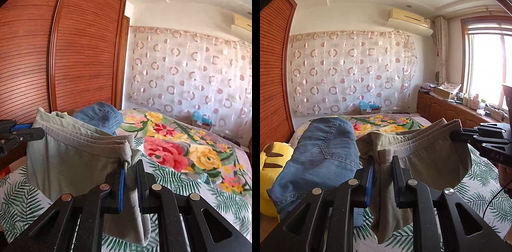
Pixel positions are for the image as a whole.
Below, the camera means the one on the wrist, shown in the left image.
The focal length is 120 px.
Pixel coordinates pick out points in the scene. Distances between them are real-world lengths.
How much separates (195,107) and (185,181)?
5.546ft

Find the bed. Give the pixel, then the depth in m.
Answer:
[201,155], 0.815 m

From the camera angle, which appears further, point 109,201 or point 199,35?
point 199,35

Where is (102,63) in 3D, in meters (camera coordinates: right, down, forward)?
(-0.215, -0.560, 1.010)

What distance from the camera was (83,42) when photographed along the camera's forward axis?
759mm

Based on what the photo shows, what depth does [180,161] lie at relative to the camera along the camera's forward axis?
75.5 centimetres

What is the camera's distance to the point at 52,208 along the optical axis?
0.052 meters

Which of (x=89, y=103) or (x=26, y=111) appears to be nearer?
(x=26, y=111)

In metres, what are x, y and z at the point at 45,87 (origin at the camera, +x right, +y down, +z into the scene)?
(-0.531, -0.255, 0.672)

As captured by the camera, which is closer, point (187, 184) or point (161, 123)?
point (187, 184)

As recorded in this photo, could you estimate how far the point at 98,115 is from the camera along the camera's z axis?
1.231 feet

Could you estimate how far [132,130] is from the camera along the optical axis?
1028 mm

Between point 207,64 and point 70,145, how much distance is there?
1.945 meters

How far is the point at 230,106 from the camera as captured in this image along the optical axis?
4.377 ft

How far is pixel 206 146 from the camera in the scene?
0.921 m

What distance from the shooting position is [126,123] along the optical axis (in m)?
1.128

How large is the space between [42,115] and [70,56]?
79.1cm

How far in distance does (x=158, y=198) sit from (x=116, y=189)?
2.8 cm
